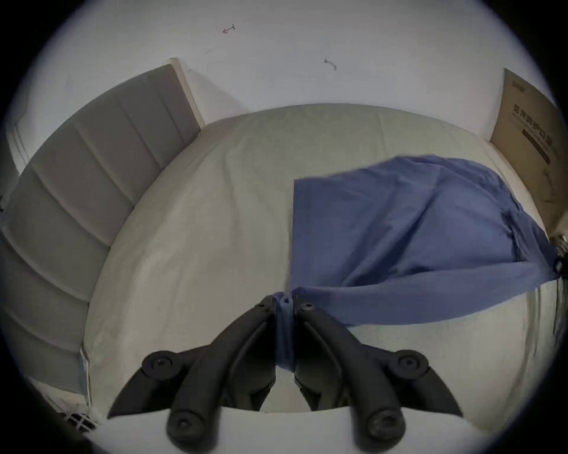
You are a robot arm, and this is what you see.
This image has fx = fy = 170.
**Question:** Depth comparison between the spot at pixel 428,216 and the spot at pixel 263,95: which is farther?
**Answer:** The spot at pixel 263,95.

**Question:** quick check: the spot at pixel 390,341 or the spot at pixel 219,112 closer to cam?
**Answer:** Looks like the spot at pixel 390,341.

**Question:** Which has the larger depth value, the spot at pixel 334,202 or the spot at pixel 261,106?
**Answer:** The farther one is the spot at pixel 261,106.

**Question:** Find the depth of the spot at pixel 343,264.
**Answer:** Around 17.0 cm.

